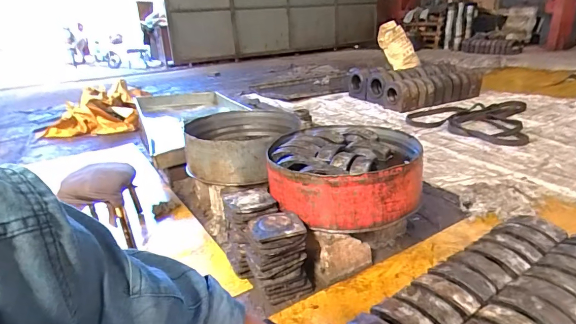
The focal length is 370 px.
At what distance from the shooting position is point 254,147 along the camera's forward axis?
1.600 meters

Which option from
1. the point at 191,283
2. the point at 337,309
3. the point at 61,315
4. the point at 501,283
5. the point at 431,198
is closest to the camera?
the point at 61,315

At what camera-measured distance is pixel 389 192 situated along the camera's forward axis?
1229 millimetres

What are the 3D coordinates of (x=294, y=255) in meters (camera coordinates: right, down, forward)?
(0.023, 0.308, 1.217)

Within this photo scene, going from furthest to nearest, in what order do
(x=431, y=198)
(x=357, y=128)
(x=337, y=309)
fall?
(x=431, y=198) → (x=357, y=128) → (x=337, y=309)

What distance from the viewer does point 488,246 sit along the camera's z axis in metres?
1.154

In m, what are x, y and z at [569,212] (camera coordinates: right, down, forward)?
(1.271, 0.229, 1.672)

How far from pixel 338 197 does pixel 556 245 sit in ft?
2.243

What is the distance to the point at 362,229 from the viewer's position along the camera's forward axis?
1.250m

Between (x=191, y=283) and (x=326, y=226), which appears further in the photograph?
(x=326, y=226)

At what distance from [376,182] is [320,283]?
442 millimetres

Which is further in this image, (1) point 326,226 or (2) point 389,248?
(2) point 389,248

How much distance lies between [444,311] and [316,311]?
1.376 ft

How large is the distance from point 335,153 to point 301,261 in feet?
1.436

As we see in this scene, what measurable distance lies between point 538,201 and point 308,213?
1.200 m

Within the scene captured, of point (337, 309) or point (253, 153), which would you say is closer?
point (337, 309)

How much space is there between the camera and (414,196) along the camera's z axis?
130.3 centimetres

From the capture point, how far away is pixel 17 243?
23.4 centimetres

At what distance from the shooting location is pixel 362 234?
1.445m

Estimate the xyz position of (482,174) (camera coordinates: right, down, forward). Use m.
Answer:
(1.154, 0.074, 2.190)

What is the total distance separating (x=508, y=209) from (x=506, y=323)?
95.7cm

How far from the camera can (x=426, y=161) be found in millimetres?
2385

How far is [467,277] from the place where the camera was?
1014mm
